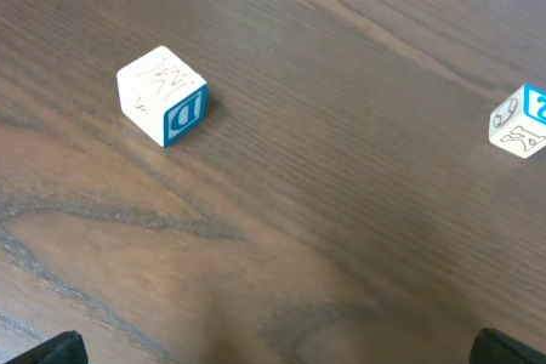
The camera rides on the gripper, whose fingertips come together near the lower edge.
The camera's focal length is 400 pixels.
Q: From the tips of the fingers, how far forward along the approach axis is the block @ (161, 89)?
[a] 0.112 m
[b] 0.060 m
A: a
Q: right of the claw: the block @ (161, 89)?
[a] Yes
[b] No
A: b
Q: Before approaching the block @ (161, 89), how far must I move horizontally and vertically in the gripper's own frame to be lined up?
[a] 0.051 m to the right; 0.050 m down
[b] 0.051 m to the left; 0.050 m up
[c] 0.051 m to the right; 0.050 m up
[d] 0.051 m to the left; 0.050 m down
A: b
